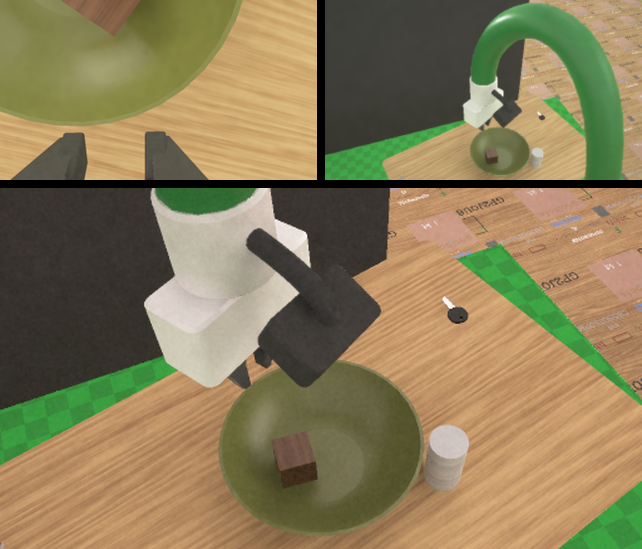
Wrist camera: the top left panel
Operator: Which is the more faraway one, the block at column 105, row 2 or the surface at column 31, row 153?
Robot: the surface at column 31, row 153
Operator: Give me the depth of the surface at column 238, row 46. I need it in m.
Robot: roughly 0.261 m
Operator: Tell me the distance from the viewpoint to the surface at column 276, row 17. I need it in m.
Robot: roughly 0.253 m
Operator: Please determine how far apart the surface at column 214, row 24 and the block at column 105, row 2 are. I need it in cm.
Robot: roughly 5.8 cm
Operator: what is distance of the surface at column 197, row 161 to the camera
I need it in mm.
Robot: roughly 303 mm
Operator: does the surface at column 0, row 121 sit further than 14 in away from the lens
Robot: no
